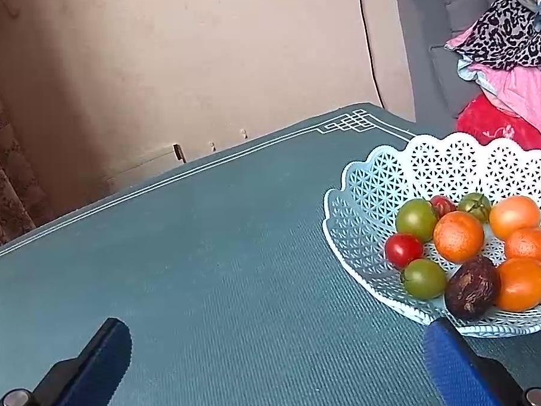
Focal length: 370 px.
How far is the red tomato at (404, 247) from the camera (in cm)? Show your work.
Real span: about 2.6 cm
Opposite edges: (387, 259), (417, 239)
Span in the image = sqrt((417 - 387)^2 + (259 - 239)^2) = 36 px
Distance from the camera = focal length * real span / span in the image = 370 * 2.6 / 36 = 26.7 cm
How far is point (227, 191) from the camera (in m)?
0.435
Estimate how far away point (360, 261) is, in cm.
24.5
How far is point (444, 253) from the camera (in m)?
0.240
